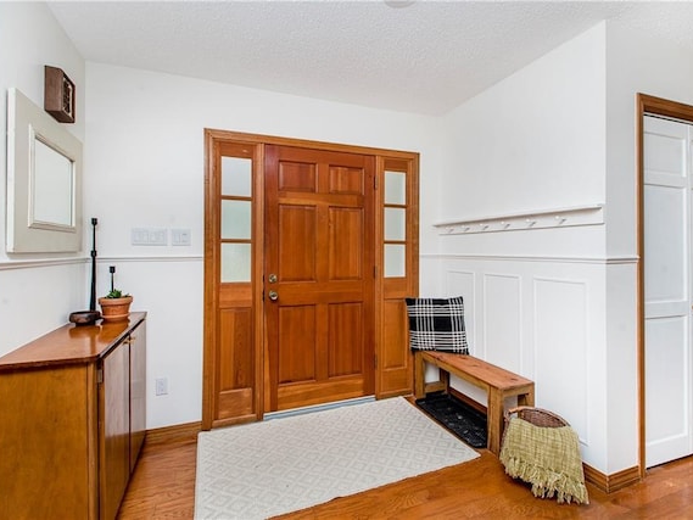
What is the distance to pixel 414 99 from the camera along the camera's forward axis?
9.15 ft

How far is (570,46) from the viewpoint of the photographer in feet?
6.42

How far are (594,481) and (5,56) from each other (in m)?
3.32

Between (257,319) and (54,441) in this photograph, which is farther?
(257,319)

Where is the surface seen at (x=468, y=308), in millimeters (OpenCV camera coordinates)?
(985, 392, 2807)

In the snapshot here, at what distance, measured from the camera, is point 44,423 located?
1.31 metres

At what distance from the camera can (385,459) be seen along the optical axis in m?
2.09

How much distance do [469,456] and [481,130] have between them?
2274 mm

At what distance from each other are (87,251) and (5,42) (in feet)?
3.85

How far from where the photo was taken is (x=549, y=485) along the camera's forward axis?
169 centimetres

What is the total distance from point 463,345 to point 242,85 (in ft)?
8.46

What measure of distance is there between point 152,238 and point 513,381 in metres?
2.50

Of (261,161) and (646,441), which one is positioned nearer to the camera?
(646,441)

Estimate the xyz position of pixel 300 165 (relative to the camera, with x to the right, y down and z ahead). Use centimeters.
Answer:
(-35, -73, 274)

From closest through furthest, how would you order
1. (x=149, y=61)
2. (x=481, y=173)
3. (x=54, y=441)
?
(x=54, y=441) < (x=149, y=61) < (x=481, y=173)

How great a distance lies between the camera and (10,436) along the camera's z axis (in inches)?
50.5

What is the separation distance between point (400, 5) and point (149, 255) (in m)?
2.09

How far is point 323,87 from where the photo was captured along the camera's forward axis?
259 cm

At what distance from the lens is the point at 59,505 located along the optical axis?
1.32 meters

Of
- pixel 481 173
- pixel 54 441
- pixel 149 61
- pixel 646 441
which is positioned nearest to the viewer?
pixel 54 441

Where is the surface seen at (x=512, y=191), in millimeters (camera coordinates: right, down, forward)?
(1141, -468, 2384)

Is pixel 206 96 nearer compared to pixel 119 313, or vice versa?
pixel 119 313

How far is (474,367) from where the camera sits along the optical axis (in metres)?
2.45
